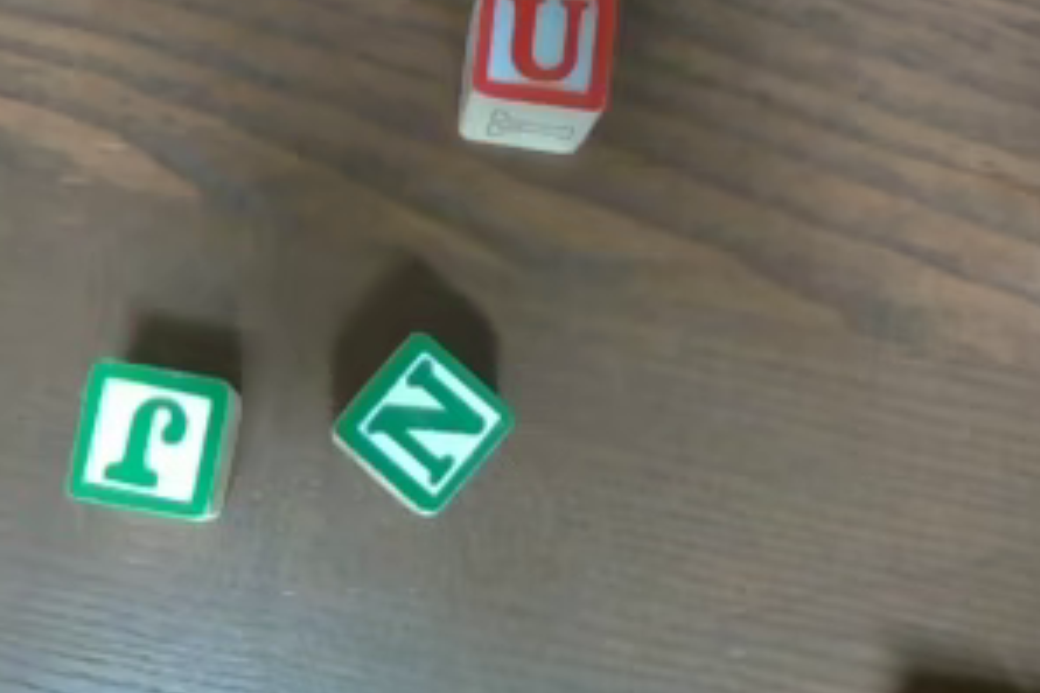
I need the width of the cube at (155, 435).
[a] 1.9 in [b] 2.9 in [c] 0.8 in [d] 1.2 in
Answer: [d] 1.2 in
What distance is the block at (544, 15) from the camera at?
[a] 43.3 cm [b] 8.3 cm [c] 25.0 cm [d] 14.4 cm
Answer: [c] 25.0 cm
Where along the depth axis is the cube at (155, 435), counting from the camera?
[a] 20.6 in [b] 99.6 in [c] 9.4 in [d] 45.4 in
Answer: [c] 9.4 in
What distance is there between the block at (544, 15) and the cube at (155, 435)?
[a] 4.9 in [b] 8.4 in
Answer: [a] 4.9 in
